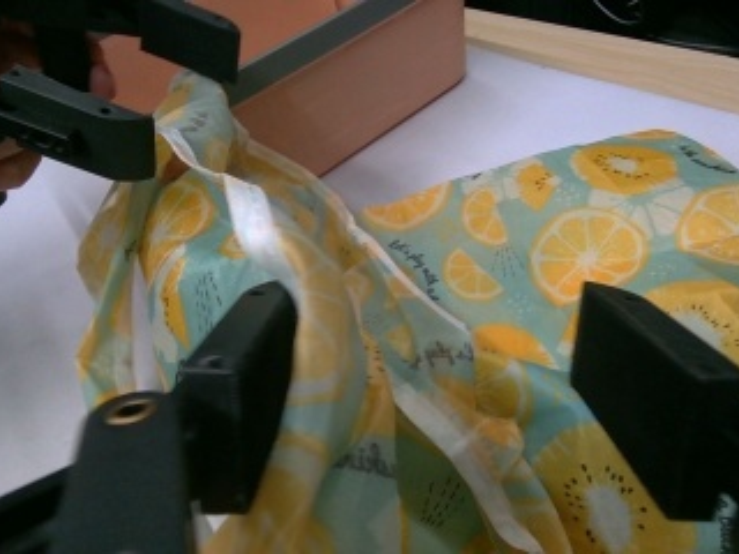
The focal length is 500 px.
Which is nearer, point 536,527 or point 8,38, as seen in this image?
point 536,527

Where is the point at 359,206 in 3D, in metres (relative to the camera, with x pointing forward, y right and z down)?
(0.302, -0.006, -0.042)

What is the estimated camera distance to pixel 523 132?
0.318 m

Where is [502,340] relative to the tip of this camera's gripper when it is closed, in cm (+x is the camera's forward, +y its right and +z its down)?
(10.0, 4.4, 2.1)

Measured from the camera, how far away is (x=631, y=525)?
5.21 inches

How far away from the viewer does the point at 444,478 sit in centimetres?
14.6

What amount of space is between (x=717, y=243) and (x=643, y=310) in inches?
6.08

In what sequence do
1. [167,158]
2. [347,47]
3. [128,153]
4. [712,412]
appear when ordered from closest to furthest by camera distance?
[712,412]
[128,153]
[167,158]
[347,47]

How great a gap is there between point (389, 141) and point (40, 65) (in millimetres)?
200

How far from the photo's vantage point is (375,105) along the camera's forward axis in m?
0.329

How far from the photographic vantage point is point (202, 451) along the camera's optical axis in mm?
67

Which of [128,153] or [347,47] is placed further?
[347,47]

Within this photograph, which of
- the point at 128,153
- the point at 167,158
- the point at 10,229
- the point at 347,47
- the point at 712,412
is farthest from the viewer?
the point at 10,229

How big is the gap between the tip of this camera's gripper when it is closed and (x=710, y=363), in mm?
56

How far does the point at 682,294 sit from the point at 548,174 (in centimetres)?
9.4

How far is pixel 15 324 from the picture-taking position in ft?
1.021

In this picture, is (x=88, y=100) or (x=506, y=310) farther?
(x=506, y=310)

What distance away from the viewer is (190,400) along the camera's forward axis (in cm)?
6.6

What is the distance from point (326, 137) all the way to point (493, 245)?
134 millimetres

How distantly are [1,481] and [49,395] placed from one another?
4.4 cm

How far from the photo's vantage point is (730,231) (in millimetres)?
203

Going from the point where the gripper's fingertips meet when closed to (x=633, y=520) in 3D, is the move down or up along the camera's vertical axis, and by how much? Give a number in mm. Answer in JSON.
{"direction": "down", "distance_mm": 59}

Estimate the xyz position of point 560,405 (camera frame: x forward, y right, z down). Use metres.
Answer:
(0.149, 0.057, 0.038)

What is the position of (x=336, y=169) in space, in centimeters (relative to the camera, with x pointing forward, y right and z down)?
(33.3, -2.2, -7.1)

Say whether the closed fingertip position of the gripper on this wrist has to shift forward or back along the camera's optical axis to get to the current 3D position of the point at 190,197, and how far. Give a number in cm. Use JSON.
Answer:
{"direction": "forward", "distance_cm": 6.3}

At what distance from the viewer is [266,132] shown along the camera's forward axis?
28.6 cm

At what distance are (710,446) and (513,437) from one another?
0.291 ft
